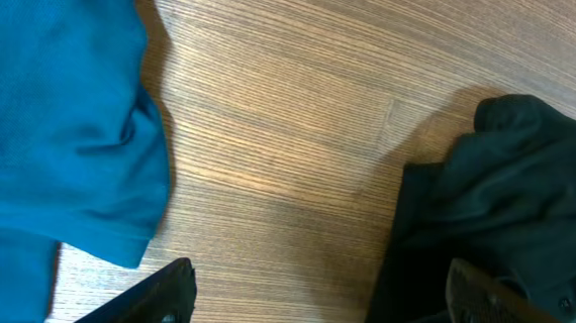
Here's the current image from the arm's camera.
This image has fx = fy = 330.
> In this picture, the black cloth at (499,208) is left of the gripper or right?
Right
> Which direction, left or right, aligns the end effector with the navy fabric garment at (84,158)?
Left
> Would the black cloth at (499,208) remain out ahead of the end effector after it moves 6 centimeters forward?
Yes
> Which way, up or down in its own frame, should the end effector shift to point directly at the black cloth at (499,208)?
Down
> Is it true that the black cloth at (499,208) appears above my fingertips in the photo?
Yes
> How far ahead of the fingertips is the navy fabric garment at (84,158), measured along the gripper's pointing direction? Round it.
9 centimeters
